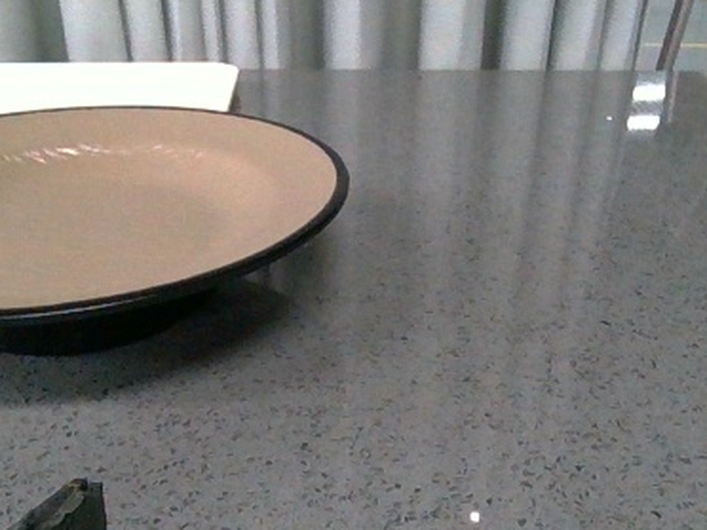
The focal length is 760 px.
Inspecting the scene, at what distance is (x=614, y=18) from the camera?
2.412 ft

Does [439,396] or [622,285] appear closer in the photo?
[439,396]

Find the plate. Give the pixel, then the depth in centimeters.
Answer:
[46,211], 35.0 centimeters

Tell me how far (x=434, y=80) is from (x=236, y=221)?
426 millimetres

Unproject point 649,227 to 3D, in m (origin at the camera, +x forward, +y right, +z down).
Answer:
(0.398, 0.153, -0.019)

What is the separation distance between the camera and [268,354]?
0.277m

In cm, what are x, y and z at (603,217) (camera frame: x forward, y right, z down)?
(40.9, 13.2, -2.5)

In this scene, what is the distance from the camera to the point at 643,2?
2.380 ft

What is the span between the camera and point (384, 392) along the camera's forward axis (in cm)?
25.6

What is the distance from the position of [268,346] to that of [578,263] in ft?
0.518

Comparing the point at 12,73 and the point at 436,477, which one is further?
the point at 12,73

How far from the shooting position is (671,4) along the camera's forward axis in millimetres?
768

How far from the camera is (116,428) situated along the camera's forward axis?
0.768 feet

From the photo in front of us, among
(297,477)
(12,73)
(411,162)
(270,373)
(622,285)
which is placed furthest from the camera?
(12,73)

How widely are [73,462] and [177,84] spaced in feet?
1.572

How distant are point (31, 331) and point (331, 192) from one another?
123 mm

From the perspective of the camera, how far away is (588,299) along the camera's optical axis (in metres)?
0.322

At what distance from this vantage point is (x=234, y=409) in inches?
9.65
